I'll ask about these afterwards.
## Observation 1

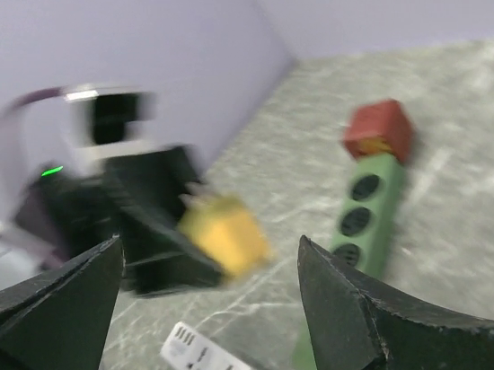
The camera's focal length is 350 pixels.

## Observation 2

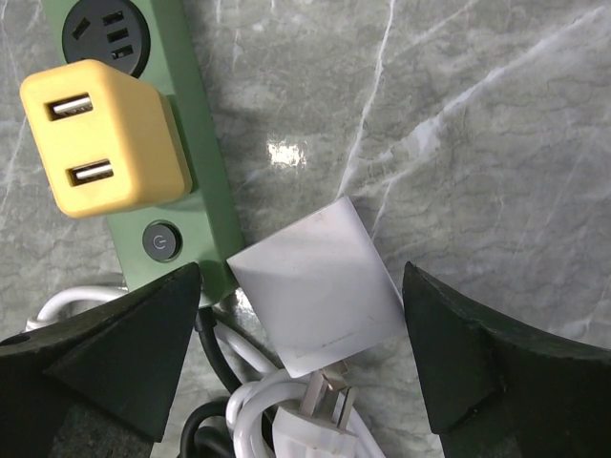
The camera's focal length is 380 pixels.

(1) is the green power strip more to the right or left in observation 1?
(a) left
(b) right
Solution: b
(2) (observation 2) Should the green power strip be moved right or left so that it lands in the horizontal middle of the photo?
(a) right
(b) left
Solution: a
